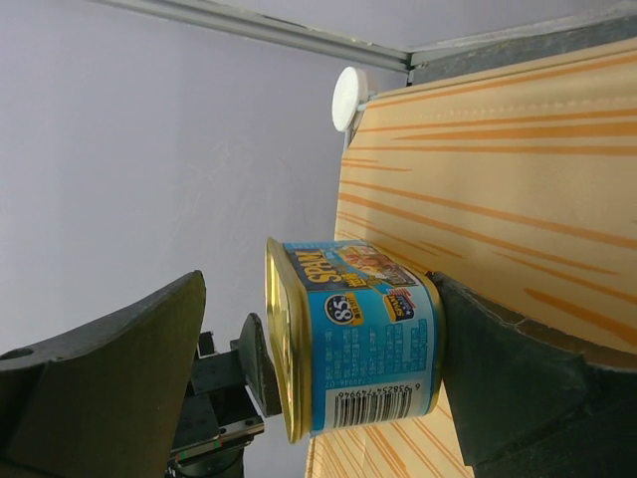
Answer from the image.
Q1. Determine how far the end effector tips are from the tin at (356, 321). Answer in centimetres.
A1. Approximately 4.1 centimetres.

